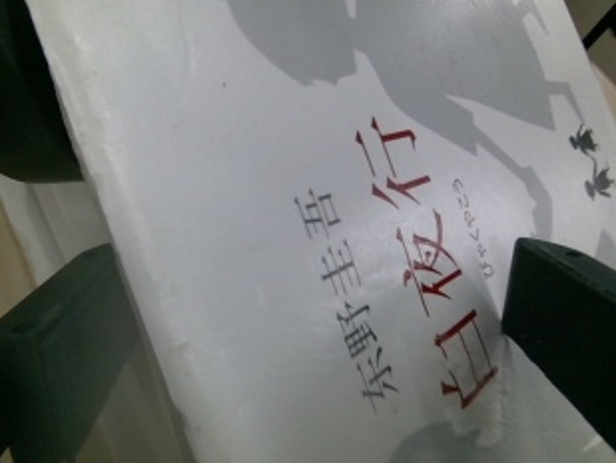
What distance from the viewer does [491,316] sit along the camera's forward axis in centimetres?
8.9

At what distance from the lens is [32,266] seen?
0.368 feet

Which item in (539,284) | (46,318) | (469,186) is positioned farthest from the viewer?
(469,186)

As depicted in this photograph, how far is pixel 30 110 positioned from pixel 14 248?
67mm

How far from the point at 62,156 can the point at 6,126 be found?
0.010 m

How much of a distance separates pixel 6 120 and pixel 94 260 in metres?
0.026

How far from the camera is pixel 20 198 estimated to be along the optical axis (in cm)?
12.0

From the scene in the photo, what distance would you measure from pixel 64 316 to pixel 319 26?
2.77 inches

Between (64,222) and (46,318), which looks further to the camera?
(64,222)

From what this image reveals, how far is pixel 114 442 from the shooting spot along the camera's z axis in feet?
0.327

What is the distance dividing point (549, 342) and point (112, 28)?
0.290 feet

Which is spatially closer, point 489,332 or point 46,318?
point 46,318

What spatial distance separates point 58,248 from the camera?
118mm

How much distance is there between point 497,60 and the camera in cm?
12.8

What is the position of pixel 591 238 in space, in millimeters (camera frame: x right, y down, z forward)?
(81, 2, 128)

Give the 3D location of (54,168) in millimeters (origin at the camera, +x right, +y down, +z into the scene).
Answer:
(-42, -10, 69)

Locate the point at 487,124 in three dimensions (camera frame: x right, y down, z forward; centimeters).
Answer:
(4.7, -2.8, 11.8)

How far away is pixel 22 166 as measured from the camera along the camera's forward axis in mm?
71

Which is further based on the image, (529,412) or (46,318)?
(529,412)

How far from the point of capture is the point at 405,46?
10.4 cm

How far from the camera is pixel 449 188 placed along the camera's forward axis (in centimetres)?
10.2

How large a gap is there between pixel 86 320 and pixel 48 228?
6.9cm

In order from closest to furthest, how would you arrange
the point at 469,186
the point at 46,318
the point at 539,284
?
1. the point at 46,318
2. the point at 539,284
3. the point at 469,186
